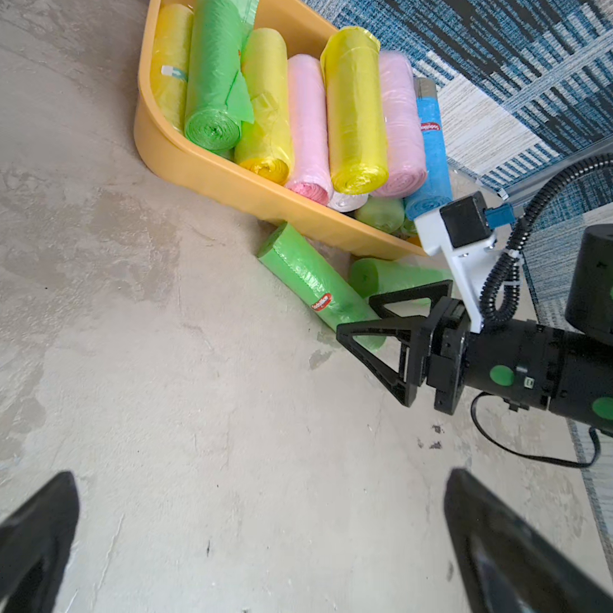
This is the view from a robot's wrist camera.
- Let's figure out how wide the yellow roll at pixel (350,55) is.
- 45 mm
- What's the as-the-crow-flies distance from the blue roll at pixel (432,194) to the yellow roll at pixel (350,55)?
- 140 mm
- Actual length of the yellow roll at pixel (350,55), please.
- 145 mm
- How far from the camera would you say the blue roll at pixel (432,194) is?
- 354 mm
